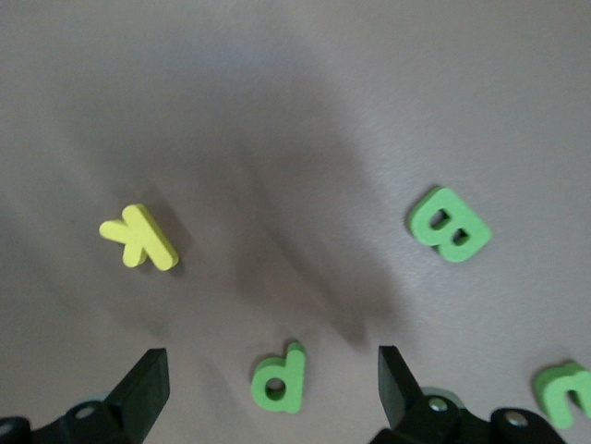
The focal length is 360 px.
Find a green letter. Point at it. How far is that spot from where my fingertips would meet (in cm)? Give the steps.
Where the fingertips would meet: pixel (273, 353), depth ≈ 16.4 cm
Green letter: pixel (286, 400), depth ≈ 16.6 cm
Ahead = object depth - fingertip depth = 16.6 - 16.4 = 0.2 cm
Right of the fingertips ≈ 0.6 cm
Down from the fingertips ≈ 2.3 cm
Straight-line distance = √(ahead² + right² + down²) = √(0.2² + 0.6² + 2.3²) = 2.4 cm
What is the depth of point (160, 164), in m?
0.162
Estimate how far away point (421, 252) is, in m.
0.161
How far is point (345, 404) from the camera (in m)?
0.172
